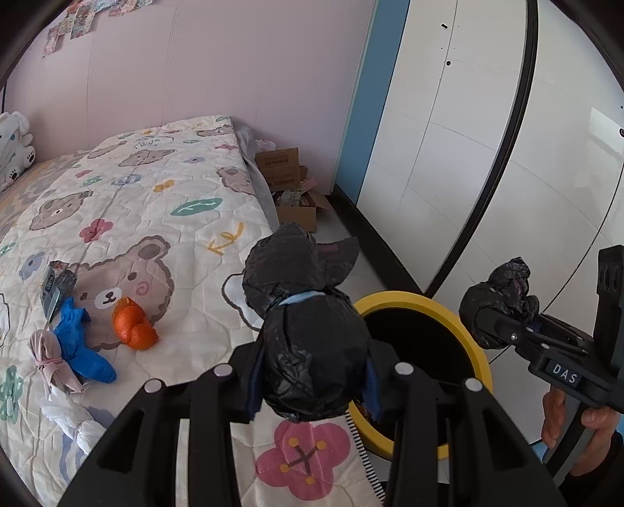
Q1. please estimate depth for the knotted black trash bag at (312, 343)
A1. 8.5 cm

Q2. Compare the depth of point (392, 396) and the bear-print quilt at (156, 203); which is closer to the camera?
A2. point (392, 396)

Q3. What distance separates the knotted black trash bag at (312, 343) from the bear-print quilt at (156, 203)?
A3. 50.6 cm

